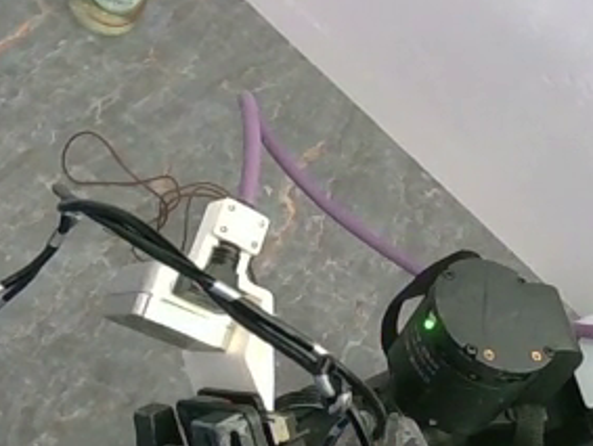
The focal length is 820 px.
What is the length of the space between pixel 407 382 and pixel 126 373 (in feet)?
0.882

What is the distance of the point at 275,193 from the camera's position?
722mm

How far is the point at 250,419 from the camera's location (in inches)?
11.88

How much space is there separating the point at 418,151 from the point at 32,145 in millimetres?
379

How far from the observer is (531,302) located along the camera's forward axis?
330 millimetres

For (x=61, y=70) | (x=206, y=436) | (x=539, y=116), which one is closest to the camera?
(x=206, y=436)

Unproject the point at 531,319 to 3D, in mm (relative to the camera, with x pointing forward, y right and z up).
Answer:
(323, 95, -39)

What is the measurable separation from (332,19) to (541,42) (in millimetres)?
231

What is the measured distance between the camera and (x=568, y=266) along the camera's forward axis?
828 millimetres

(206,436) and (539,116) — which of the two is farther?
(539,116)

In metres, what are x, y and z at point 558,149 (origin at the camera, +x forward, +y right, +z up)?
(0.790, 0.255, 0.071)

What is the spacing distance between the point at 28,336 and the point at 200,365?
23.8cm

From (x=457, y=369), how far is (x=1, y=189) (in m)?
0.408

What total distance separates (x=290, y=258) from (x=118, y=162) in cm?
15.2

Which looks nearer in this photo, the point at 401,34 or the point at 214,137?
the point at 214,137

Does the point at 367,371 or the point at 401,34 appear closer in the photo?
the point at 367,371

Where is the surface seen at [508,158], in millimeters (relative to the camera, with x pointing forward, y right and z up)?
(827, 214, 65)

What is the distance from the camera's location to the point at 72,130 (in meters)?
0.674

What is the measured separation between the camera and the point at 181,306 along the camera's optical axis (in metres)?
0.316

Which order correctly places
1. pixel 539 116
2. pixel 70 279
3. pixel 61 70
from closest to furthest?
1. pixel 70 279
2. pixel 61 70
3. pixel 539 116

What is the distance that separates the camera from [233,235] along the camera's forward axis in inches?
12.49

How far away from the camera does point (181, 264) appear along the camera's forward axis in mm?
313

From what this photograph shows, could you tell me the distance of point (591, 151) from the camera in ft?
2.529
